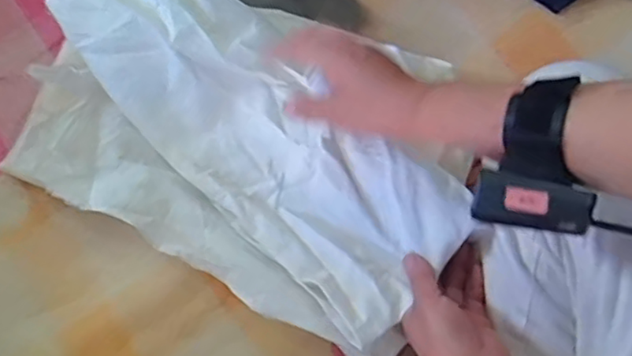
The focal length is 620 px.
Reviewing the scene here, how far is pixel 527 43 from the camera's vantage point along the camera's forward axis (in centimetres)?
66.6

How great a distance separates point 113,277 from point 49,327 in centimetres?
7.0

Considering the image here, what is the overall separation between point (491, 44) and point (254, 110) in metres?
0.280

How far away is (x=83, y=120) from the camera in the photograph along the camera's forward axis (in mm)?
560

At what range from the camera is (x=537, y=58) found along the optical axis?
664mm

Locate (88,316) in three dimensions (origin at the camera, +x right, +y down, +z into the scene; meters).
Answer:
(-0.206, 0.125, 0.555)

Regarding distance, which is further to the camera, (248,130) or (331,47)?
(248,130)

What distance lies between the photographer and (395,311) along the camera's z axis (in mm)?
505

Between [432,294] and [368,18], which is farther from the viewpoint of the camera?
[368,18]

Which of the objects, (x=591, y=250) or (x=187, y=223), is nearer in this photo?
(x=591, y=250)

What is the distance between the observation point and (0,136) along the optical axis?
0.585 m

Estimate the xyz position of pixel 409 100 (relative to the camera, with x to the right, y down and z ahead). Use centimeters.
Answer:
(6.4, -5.3, 43.3)

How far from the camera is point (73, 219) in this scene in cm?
57.1

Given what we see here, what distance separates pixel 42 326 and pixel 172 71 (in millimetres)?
256

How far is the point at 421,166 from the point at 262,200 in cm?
13.8

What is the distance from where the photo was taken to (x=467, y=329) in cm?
47.1

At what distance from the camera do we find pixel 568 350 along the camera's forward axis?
19.69 inches

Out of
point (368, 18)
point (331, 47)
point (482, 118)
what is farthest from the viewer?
point (368, 18)

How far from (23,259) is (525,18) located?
55.8 centimetres

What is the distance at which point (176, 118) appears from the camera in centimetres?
53.6

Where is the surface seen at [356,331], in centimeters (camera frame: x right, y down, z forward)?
(3.1, 11.8, 49.2)

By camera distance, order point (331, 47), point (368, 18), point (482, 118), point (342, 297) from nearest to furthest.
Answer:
point (482, 118)
point (331, 47)
point (342, 297)
point (368, 18)

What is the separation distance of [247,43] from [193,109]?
0.244 feet
